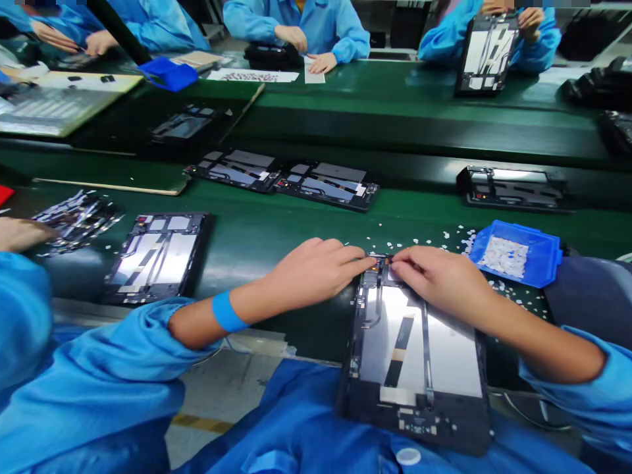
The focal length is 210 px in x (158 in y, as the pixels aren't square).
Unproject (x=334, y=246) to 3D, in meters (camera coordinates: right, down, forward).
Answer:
(0.024, 0.015, 0.261)

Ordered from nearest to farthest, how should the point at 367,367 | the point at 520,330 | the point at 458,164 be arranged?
the point at 520,330 → the point at 367,367 → the point at 458,164

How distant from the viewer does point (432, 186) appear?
1.737 ft

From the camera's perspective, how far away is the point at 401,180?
1.764 feet

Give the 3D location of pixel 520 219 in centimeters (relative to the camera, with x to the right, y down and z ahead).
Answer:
(48.2, -5.5, 43.5)

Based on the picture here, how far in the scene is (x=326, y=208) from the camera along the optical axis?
19.85 inches

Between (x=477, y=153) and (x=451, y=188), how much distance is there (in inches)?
7.35

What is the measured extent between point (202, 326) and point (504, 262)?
53.2cm

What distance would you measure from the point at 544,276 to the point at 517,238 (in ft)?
0.396

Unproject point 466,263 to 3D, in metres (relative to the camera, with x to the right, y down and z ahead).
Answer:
(0.169, 0.038, 0.215)

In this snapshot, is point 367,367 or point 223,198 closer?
point 367,367

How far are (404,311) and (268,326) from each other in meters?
0.403

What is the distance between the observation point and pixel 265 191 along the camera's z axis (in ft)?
1.763

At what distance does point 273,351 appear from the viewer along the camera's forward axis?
37.7 centimetres

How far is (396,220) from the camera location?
18.70 inches

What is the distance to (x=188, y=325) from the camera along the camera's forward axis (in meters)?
0.240

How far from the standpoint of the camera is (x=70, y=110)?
2.510ft

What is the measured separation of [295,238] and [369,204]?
0.674ft

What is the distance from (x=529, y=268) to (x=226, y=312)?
55.3 centimetres

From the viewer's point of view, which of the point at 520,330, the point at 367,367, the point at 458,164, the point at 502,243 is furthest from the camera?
the point at 458,164

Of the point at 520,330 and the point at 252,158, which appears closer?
the point at 520,330

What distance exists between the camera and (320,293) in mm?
244

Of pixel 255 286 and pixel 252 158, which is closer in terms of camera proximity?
pixel 255 286
